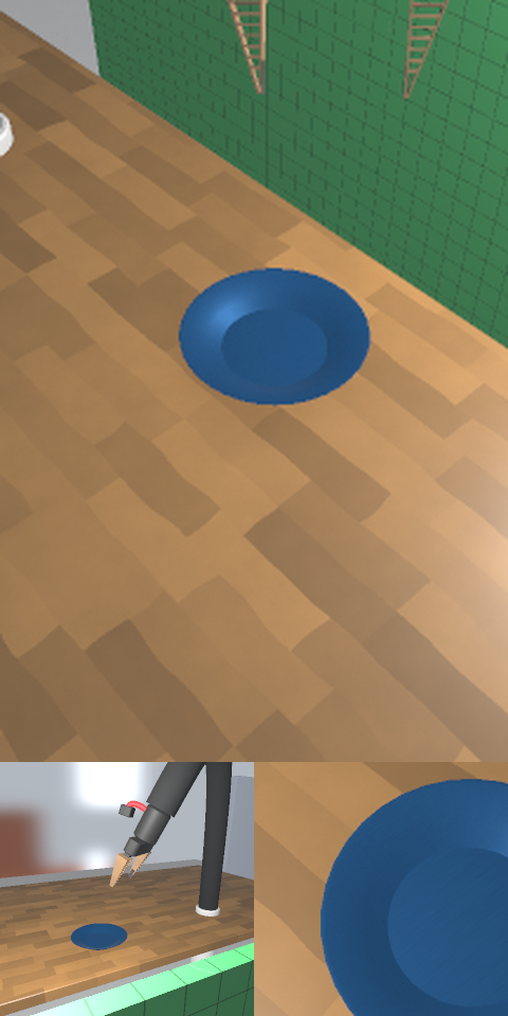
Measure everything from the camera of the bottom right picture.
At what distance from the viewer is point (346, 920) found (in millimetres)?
358

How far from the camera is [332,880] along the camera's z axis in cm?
36.0

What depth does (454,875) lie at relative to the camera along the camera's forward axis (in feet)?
1.229

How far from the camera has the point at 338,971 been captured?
34.5 cm
